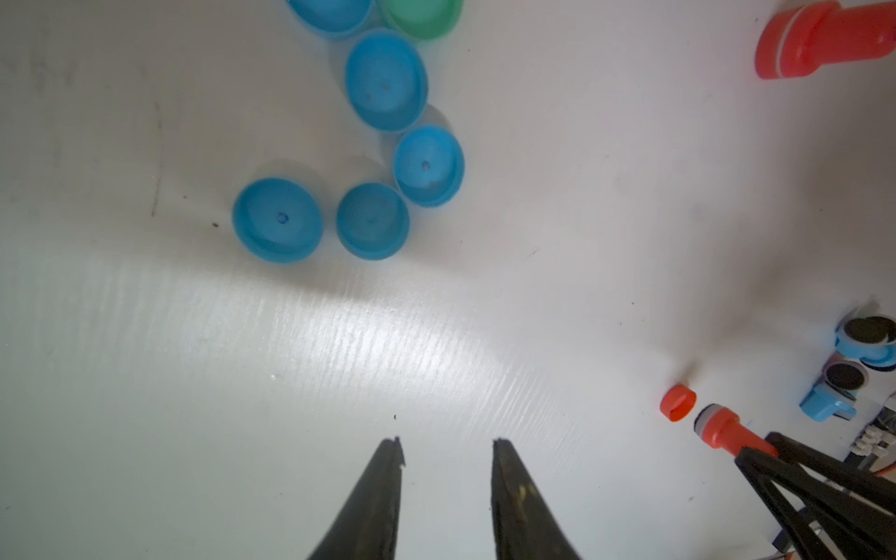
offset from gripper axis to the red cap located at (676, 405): Right 16.7 centimetres, down 9.2 centimetres.
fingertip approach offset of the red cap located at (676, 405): 10.0 centimetres.
